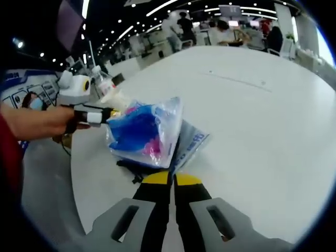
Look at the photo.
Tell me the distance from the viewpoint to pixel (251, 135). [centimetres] 15.5 centimetres.
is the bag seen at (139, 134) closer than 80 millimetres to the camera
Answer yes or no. No.
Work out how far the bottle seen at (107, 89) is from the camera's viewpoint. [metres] 0.317 metres.
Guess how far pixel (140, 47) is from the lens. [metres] 3.971 metres.
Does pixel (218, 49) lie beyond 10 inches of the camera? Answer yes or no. Yes.
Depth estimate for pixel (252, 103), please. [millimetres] 203 millimetres.
